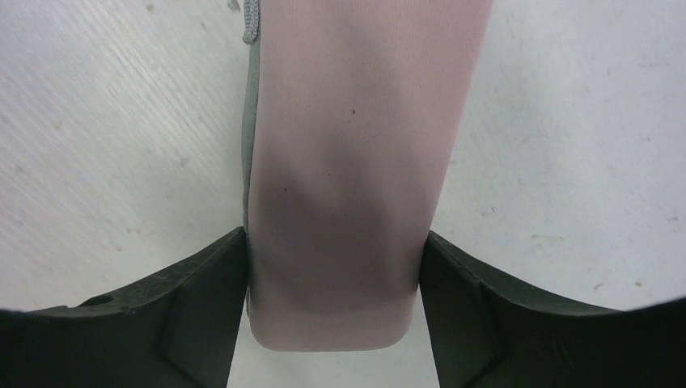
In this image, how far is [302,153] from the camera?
11.1 cm

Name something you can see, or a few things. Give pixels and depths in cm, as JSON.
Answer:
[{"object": "sleeve", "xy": [348, 121], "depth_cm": 10.9}]

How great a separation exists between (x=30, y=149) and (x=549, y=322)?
0.623 ft

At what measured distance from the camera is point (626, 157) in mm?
188

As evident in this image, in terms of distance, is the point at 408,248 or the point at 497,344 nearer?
the point at 497,344

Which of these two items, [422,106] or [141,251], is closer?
[422,106]

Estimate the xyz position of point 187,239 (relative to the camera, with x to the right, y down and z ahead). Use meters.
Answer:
(-0.074, 0.022, 0.168)

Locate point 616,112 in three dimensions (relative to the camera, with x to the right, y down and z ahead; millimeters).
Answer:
(142, -41, 177)

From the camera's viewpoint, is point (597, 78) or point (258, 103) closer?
point (258, 103)

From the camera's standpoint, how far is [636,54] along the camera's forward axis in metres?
0.17

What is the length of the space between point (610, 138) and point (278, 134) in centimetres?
17.7

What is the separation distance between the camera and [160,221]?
163mm

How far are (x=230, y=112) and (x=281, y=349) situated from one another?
0.326 feet

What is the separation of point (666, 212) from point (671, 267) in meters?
0.04

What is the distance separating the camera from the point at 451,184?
7.02 inches

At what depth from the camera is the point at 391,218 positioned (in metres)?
0.12

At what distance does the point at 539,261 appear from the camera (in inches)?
8.02

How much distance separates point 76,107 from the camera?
14.2 cm
